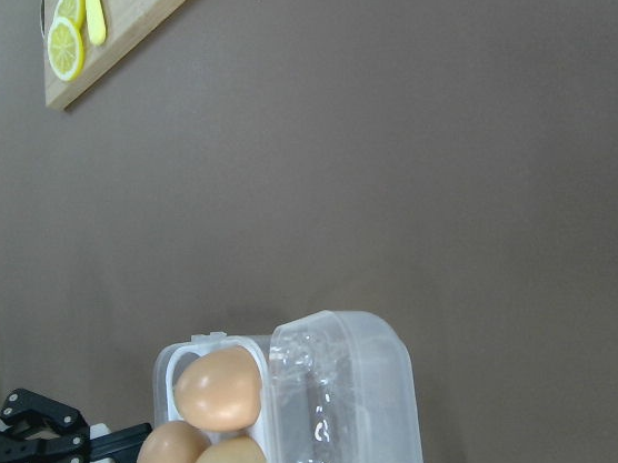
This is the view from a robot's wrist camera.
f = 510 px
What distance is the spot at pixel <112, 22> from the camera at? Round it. About 45 cm
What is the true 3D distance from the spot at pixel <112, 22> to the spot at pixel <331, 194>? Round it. About 29 cm
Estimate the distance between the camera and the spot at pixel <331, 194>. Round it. About 30 cm
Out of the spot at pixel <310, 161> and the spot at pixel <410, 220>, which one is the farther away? The spot at pixel <310, 161>
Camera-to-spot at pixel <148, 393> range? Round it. About 41 cm
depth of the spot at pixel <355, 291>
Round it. About 28 cm
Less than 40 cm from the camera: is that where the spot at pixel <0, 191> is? No
